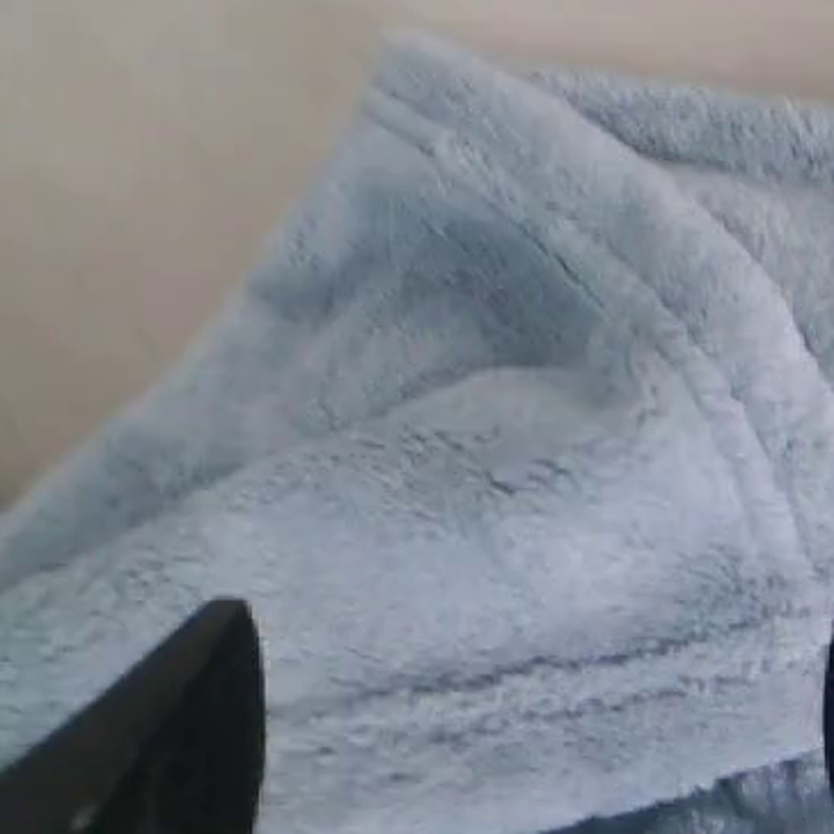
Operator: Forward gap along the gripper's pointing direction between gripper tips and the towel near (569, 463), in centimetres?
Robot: 6.0 cm
